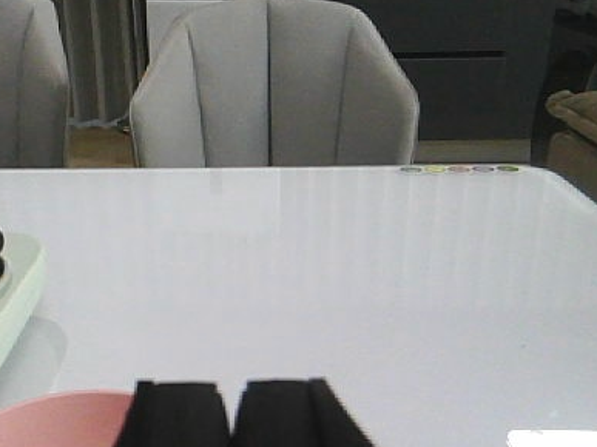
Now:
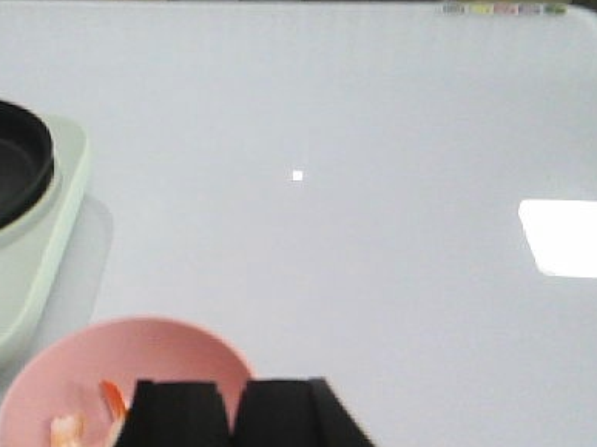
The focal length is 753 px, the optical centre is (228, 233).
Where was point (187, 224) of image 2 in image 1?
[148, 338]
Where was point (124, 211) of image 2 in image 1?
[80, 329]
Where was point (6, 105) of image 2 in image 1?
out of view
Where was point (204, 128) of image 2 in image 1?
[169, 260]
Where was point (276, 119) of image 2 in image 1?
[243, 251]
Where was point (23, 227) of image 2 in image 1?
out of view
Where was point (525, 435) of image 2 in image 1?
out of view
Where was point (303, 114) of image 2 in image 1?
[270, 247]
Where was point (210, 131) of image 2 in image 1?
[175, 262]
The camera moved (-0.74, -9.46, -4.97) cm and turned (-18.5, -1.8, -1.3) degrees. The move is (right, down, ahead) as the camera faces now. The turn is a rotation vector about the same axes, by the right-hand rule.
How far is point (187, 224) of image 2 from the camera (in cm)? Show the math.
Match in image 1: (148, 338)
Lens distortion: small
Without the rotation = (148, 338) rotated by (18.5, 1.8, 1.3) degrees = (172, 91)
Shift in y = 91 - 224 = -133 px
Pixels from centre = 91 - 233 = -142 px
Depth = (focal length * move down - pixels from centre * move ahead) / shift = (753 * (-9.46) - (-142) * (-4.97)) / (-133) = (-7123.38 - 705.74) / (-133) = -7829.12 / (-133) = 58.9 cm
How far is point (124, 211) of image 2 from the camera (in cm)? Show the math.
Match in image 1: (80, 329)
Lens distortion: small
Without the rotation = (80, 329) rotated by (18.5, 1.8, 1.3) degrees = (104, 80)
Shift in y = 80 - 211 = -131 px
Pixels from centre = 80 - 233 = -153 px
Depth = (focal length * move down - pixels from centre * move ahead) / shift = (753 * (-9.46) - (-153) * (-4.97)) / (-131) = (-7123.38 - 760.41) / (-131) = -7883.79 / (-131) = 60.2 cm
